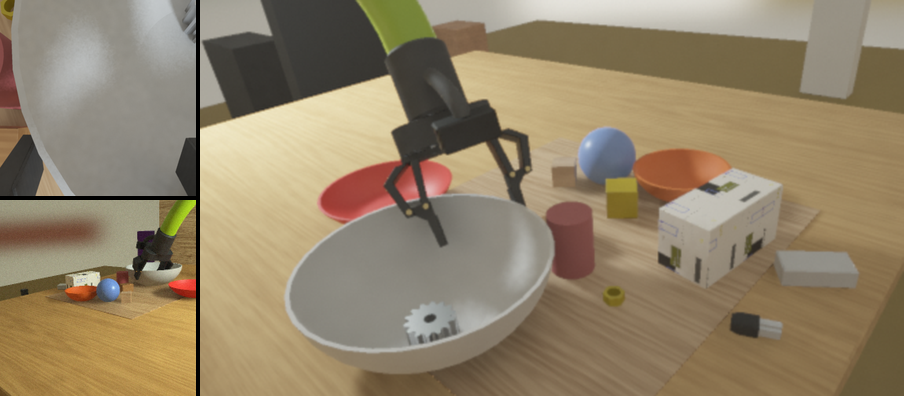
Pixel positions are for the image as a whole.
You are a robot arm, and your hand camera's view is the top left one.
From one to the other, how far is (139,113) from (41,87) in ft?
0.219

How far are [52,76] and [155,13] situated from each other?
0.289 feet

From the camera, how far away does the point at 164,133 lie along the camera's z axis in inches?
4.47

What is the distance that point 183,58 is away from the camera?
4.74 inches

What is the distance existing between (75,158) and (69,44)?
6.3 centimetres

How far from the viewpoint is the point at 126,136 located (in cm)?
10.5

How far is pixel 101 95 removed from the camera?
0.110 metres

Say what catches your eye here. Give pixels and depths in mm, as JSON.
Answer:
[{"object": "nut", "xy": [7, 8], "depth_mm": 137}]

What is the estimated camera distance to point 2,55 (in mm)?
75

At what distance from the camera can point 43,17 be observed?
0.085 metres

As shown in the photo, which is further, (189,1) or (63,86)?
(189,1)

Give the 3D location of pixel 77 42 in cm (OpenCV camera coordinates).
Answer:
(-1.2, -3.4, 10.5)

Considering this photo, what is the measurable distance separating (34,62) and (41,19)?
2.3cm

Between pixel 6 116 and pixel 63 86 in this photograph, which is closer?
pixel 63 86

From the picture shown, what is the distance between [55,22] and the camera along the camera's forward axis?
0.093 meters

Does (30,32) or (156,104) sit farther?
(156,104)

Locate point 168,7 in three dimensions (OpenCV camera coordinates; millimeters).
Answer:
(49, -64, 125)

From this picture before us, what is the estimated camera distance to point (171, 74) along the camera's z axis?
0.393ft
